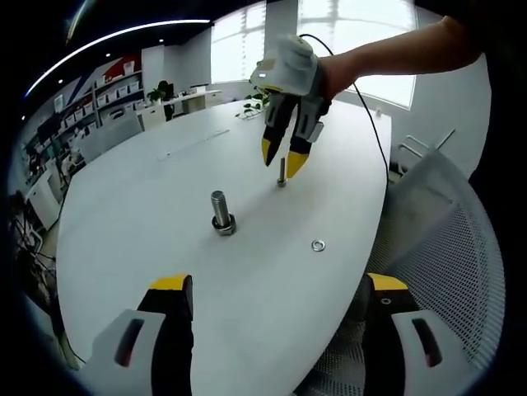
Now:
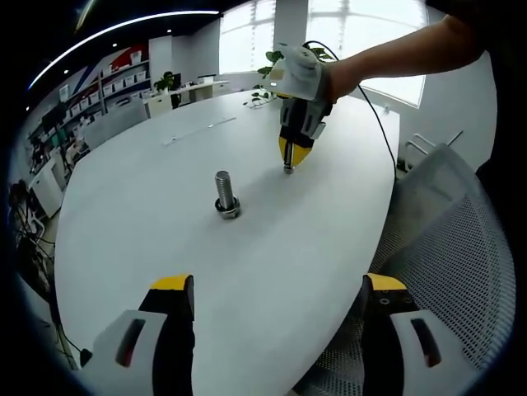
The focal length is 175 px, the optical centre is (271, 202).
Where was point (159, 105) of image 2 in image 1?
[152, 116]
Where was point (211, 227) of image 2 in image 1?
[208, 244]
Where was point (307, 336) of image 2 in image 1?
[304, 344]
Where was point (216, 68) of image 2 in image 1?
[208, 78]
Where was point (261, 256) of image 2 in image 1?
[258, 271]
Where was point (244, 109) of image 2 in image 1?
[237, 121]
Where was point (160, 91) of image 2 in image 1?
[154, 101]
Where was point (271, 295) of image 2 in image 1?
[269, 308]
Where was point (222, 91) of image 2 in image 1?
[215, 102]
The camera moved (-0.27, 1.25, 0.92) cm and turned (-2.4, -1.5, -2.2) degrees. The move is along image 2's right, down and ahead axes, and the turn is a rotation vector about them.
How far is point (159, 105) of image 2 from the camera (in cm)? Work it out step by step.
Match in image 1: (152, 116)
Lens distortion: too large to triangulate
Depth ~ 175.1 cm
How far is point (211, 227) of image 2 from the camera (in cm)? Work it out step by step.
Match in image 1: (208, 244)
Lens distortion: small
With the camera's turn undone = (208, 244) rotated by (2.4, 1.5, 2.2) degrees = (212, 234)
Parallax in y = 234 - 227 = 7 px, too small to triangulate
Depth ~ 22.9 cm
